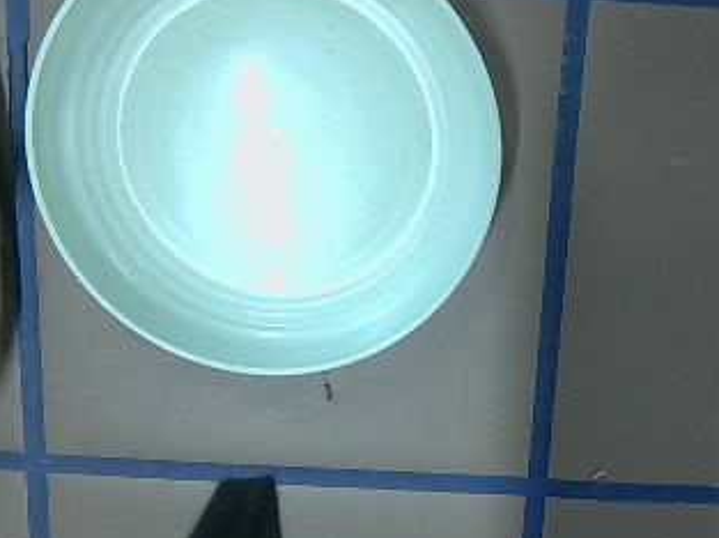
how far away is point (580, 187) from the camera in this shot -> It's roughly 47.1 cm from the lens.
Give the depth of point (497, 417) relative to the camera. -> The camera is 50.7 cm from point (497, 417).
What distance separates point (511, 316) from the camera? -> I'd say 49.2 cm.
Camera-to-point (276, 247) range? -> 48.7 cm or so.
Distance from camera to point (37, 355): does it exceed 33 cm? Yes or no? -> yes
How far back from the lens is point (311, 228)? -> Maybe 48.3 cm.
